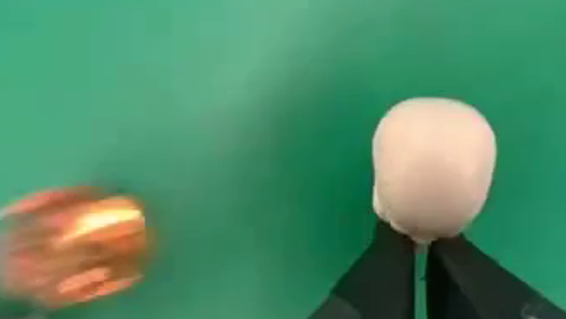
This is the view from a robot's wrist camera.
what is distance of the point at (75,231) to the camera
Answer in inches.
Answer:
4.8 in
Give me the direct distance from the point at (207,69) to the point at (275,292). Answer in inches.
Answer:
1.9 in
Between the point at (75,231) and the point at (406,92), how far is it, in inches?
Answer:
2.9 in
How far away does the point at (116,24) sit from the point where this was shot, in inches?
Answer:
4.7 in
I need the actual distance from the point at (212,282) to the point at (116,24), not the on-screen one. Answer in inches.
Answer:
2.2 in
